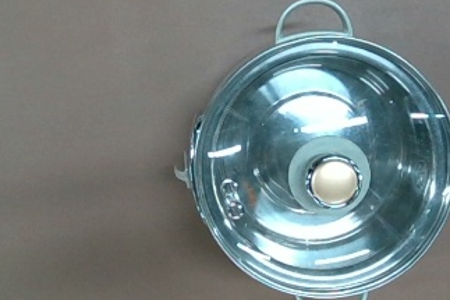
(1) Measured side to side, is the pot located at (319, 173) larger than 0.35 m?
Solution: nope
(2) In this picture, how far from the camera is the pot located at (319, 173)? [meters]
Solution: Looks like 0.442 m.
